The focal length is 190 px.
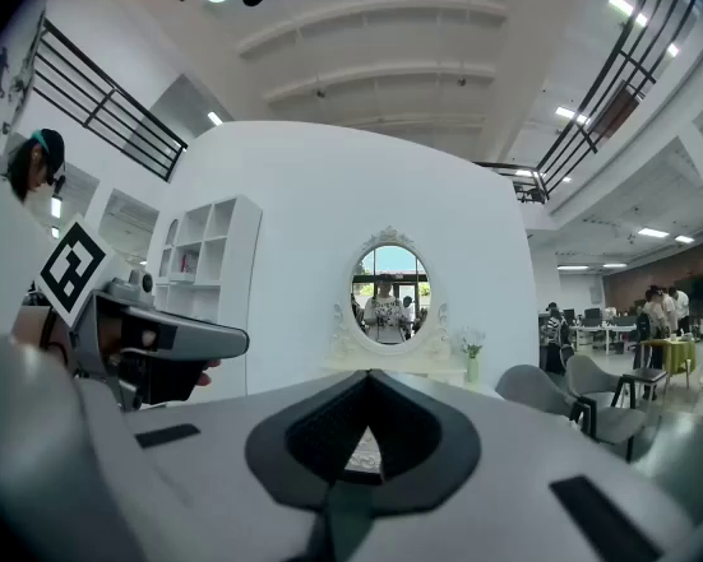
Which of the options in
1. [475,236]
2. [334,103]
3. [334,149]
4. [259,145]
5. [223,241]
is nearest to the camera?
[475,236]

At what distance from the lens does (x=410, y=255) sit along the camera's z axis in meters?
1.08

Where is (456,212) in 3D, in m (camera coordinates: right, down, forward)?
(0.647, -0.428, 1.055)

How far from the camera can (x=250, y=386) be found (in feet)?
3.89

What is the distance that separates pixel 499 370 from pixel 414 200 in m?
1.14

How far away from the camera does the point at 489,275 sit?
0.95 m

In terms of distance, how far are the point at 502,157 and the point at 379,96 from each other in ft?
11.33

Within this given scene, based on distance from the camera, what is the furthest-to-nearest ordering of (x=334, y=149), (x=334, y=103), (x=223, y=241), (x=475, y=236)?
1. (x=334, y=103)
2. (x=334, y=149)
3. (x=223, y=241)
4. (x=475, y=236)

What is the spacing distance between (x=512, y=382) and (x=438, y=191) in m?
1.24

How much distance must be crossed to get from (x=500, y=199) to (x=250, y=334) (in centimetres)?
193.5

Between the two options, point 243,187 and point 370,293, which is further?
point 243,187

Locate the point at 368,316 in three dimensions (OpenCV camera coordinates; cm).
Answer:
(9.3, 20.5, 108.8)

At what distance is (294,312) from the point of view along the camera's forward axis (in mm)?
1182

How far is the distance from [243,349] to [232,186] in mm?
1929

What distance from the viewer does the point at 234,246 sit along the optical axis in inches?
46.36

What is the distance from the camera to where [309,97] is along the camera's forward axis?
11.091ft

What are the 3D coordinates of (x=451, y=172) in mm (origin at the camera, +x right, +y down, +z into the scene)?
(678, -749, 1114)

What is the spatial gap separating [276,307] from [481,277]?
1273 millimetres

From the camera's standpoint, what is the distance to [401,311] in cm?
104.5

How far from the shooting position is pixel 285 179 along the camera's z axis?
140.5cm

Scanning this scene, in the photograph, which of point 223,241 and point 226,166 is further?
point 226,166

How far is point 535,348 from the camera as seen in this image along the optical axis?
0.83 metres

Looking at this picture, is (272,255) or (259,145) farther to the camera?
(259,145)
